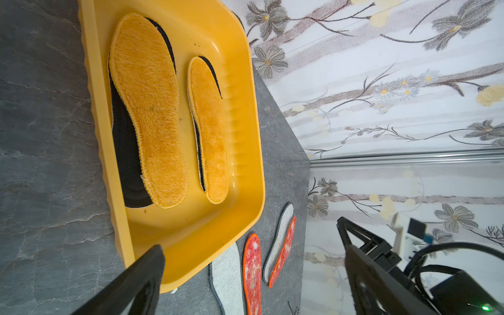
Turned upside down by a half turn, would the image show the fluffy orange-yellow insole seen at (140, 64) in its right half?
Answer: Yes
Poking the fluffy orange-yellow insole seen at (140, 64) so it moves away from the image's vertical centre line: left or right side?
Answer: Right
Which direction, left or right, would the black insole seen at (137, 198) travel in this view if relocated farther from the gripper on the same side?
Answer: Left
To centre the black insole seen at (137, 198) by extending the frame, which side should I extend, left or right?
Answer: Left
